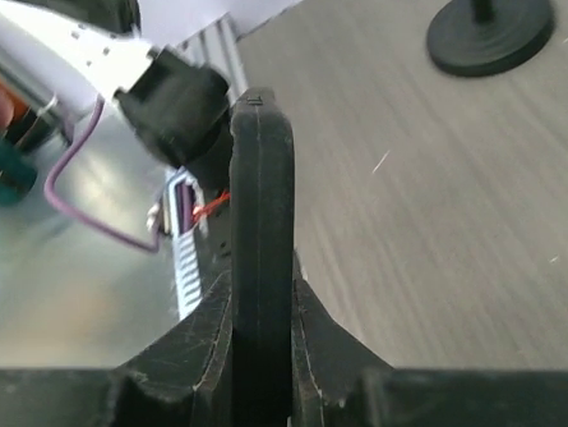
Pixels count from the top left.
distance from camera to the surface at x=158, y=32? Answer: Roughly 73.2 centimeters.
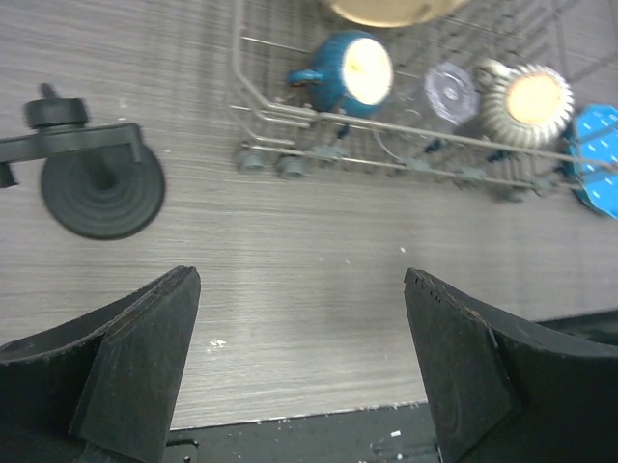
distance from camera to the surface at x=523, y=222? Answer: Roughly 56.7 centimeters.
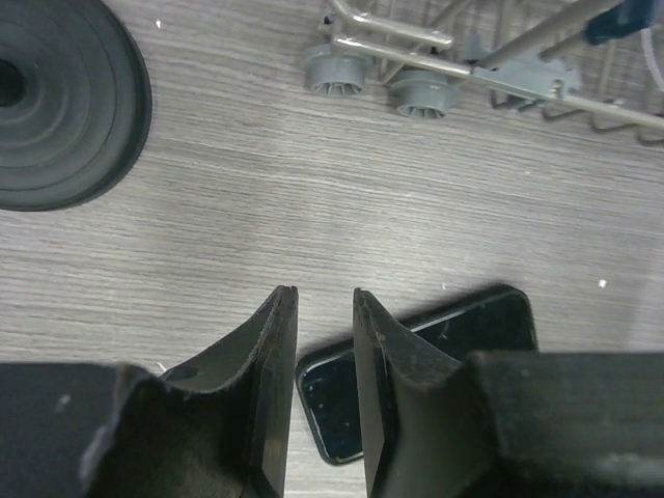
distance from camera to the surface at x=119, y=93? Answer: Roughly 18.7 centimeters.
